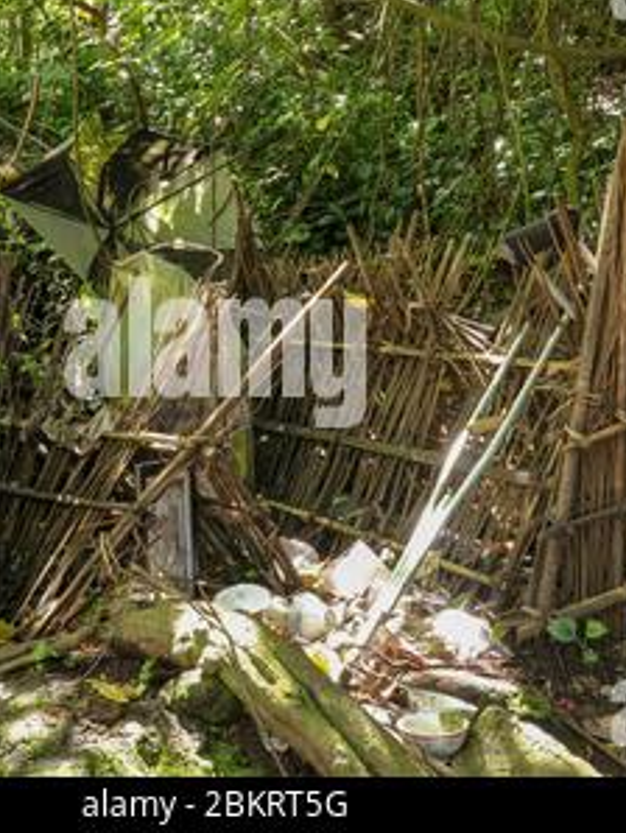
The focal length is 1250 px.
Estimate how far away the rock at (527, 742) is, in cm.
272.9
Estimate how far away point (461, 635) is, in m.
3.266
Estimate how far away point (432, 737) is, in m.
2.787
